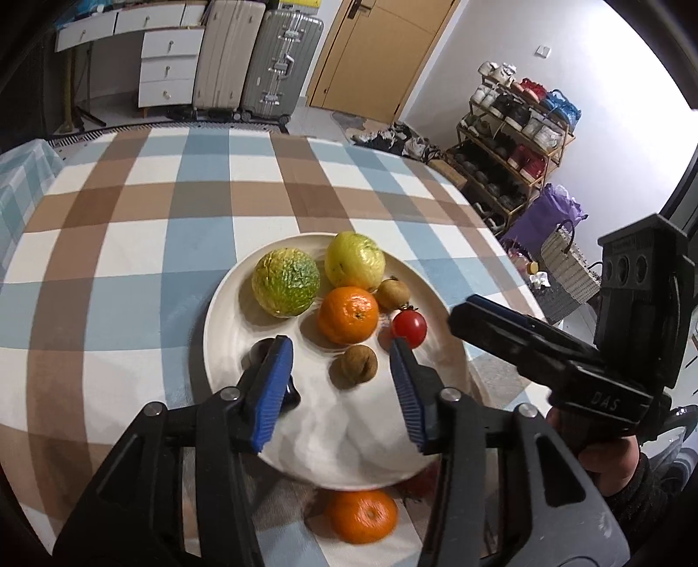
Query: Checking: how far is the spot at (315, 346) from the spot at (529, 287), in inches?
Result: That's roughly 37.2 in.
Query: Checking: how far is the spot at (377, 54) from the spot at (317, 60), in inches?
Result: That's roughly 21.1 in.
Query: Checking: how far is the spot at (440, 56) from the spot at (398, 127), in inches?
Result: That's roughly 36.8 in.
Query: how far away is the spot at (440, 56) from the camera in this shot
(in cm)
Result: Close to 182.3 cm.
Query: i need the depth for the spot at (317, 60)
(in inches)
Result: I'd estimate 65.9 in.
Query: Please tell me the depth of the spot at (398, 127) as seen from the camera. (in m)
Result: The depth is 2.190 m.
